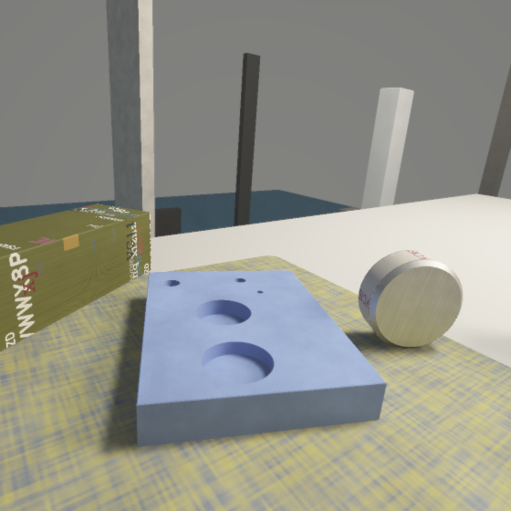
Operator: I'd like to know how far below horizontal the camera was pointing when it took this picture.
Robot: 18°
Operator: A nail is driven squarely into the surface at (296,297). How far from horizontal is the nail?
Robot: 90°
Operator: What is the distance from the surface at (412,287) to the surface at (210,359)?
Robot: 7.0 inches
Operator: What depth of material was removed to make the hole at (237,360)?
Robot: 0.4 inches
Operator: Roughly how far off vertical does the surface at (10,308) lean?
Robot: 0°
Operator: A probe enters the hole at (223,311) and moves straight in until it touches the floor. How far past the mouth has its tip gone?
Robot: 0.6 inches
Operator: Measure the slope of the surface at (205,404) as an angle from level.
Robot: 90°
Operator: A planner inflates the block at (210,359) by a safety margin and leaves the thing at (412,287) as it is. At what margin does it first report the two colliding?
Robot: 1.3 inches
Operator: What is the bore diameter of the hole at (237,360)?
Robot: 1.9 inches
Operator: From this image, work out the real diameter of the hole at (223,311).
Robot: 1.9 inches
